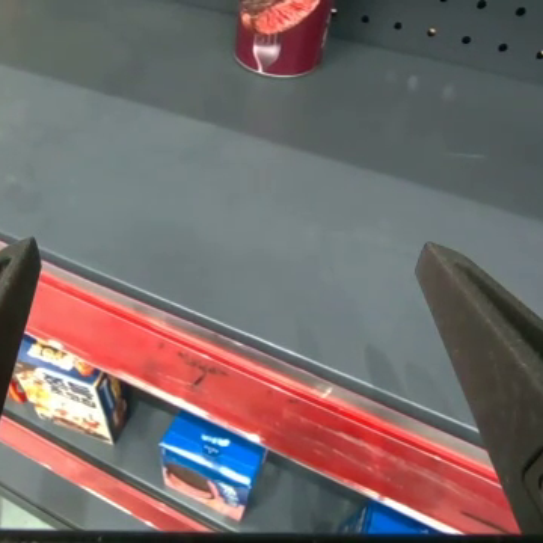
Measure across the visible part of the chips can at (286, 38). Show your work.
Actual size ≈ 6.5 cm
Endpoints: (236, 38), (326, 38)
Size in the image = 326 - 236 = 90 px
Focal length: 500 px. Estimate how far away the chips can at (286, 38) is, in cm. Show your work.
Distance from the camera = focal length · actual size / size in the image = 500 · 6.5 / 90 = 36.1 cm
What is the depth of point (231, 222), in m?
0.28
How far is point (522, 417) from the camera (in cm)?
8.7
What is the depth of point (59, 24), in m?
0.40
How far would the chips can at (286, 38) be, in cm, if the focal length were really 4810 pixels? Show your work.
Distance from the camera = focal length · actual size / size in the image = 4810 · 6.5 / 90 = 347.4 cm
